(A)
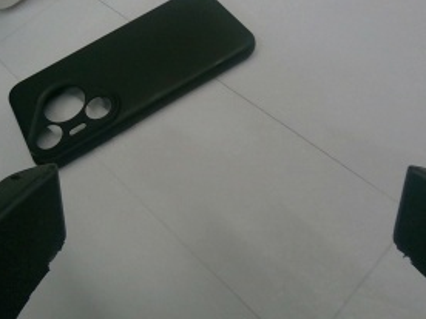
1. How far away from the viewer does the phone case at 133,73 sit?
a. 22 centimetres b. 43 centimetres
a.
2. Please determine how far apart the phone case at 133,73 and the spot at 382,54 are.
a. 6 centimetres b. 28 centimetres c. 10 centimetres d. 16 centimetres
d.
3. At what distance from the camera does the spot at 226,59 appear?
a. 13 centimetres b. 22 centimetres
b.
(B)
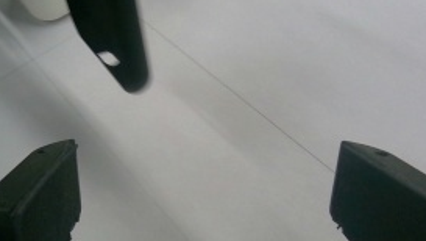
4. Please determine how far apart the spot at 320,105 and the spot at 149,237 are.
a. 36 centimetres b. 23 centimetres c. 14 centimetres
c.
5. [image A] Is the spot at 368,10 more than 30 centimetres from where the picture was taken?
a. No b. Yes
a.
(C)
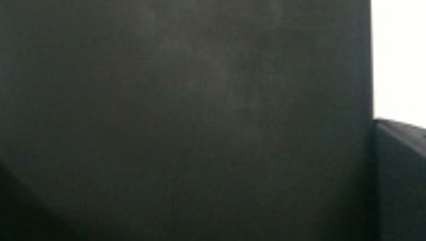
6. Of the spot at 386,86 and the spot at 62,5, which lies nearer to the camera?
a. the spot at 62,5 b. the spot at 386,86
a.
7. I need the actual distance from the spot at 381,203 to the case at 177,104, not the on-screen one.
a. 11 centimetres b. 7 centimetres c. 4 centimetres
c.
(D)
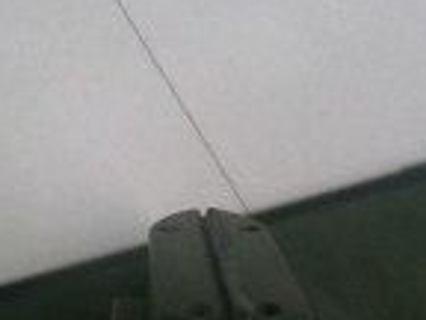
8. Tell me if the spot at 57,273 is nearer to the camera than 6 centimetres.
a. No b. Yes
a.
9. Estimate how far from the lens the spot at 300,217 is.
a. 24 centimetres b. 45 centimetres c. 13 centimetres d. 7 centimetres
c.
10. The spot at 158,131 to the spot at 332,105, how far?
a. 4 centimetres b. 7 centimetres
a.
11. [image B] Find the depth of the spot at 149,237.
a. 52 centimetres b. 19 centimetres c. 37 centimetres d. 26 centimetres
b.
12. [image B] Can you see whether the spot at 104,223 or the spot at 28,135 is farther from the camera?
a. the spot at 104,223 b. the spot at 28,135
b.
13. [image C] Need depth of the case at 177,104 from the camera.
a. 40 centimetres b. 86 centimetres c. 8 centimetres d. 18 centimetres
c.
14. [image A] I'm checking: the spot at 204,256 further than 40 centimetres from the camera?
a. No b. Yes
a.
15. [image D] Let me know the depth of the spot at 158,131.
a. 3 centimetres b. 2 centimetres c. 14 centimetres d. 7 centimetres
c.
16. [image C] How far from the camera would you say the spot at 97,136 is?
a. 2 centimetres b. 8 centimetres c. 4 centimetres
b.
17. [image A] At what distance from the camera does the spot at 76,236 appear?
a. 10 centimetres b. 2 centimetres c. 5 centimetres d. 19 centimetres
d.
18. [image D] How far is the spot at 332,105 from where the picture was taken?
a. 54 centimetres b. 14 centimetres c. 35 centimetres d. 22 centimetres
b.
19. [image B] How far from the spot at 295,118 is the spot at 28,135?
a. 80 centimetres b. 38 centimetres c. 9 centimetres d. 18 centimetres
d.
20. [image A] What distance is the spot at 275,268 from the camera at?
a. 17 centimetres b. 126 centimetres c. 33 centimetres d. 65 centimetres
a.
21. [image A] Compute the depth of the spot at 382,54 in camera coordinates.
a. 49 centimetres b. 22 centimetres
b.
